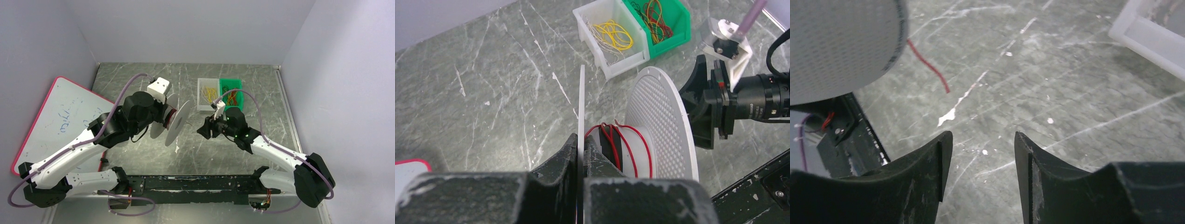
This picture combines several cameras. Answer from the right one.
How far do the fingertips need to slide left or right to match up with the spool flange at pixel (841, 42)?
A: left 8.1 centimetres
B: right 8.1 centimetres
A
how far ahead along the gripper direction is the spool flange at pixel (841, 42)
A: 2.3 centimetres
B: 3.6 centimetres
A
